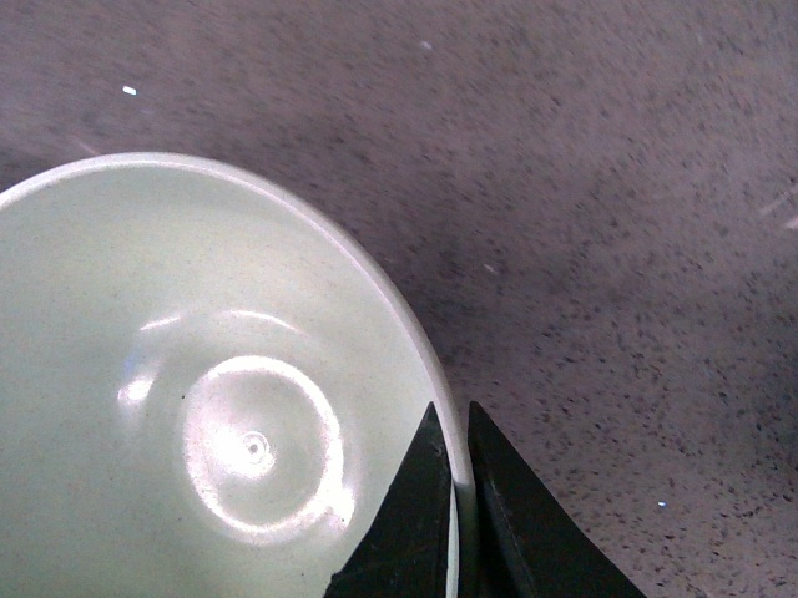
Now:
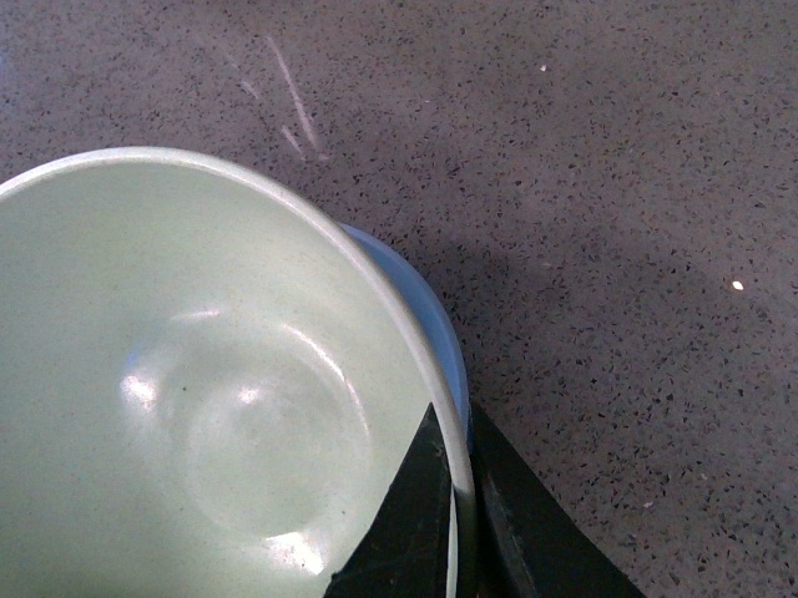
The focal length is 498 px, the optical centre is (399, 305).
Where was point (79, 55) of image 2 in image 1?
out of view
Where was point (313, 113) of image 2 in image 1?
out of view
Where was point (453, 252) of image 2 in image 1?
hidden
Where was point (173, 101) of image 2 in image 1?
out of view
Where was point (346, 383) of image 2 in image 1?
moved
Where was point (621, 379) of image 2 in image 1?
hidden
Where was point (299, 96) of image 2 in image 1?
out of view
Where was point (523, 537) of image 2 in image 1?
on the gripper
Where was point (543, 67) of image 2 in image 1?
out of view
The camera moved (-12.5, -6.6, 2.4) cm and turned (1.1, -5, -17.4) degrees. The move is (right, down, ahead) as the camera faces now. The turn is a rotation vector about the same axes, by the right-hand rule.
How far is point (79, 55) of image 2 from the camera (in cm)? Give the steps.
Same point in image 1: out of view, so can't triangulate
Depth ≈ 29.6 cm
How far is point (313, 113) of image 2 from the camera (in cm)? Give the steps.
Same point in image 1: out of view, so can't triangulate
Depth ≈ 25.9 cm
